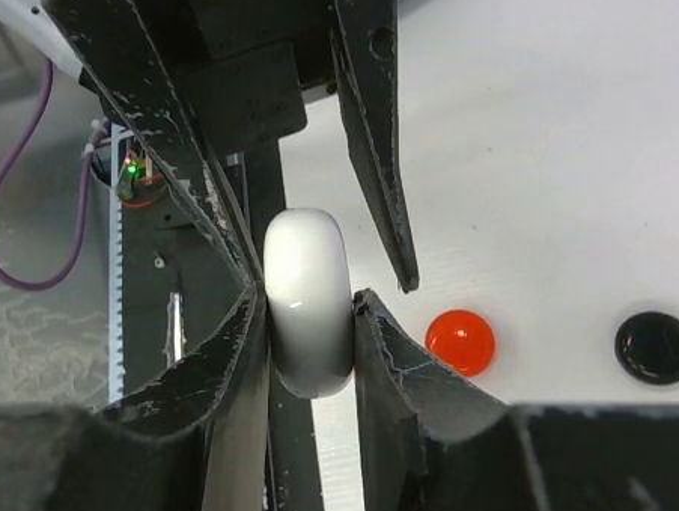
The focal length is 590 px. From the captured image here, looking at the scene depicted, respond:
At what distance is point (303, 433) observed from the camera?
1.454 feet

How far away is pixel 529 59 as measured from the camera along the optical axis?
0.495 m

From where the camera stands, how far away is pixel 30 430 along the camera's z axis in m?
0.033

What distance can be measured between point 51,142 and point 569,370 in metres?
0.517

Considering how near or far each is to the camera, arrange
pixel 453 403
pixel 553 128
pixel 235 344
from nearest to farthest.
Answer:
pixel 453 403 < pixel 235 344 < pixel 553 128

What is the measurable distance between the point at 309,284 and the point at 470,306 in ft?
1.084

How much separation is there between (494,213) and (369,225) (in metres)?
0.099

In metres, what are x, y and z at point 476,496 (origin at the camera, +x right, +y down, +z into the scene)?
(0.011, 0.020, 0.049)

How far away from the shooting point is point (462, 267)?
1.485 feet

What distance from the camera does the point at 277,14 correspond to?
0.174 meters

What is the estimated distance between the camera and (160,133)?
0.166 metres

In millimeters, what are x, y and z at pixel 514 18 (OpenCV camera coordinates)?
(153, -207, 510)

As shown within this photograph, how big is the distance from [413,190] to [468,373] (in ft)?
0.503

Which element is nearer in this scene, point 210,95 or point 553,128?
point 210,95

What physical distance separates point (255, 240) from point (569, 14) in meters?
0.332

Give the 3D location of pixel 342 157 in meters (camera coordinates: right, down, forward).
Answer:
(0.002, -0.084, 0.505)

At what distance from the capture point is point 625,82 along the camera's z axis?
471 millimetres

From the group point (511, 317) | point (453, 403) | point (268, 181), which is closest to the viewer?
point (453, 403)

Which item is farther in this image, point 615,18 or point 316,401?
point 615,18

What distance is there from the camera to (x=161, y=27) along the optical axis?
0.170 metres

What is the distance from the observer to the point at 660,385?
1.274 feet

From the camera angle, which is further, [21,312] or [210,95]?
[21,312]
